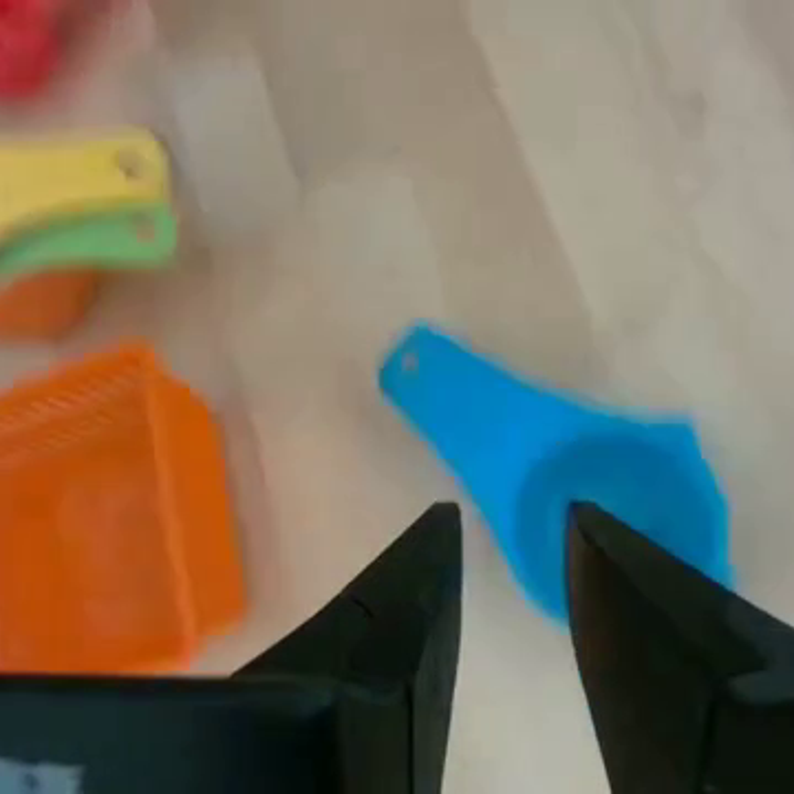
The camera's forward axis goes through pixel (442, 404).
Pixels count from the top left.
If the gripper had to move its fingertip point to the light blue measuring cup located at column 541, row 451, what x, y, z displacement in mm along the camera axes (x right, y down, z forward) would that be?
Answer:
(21, -4, 116)
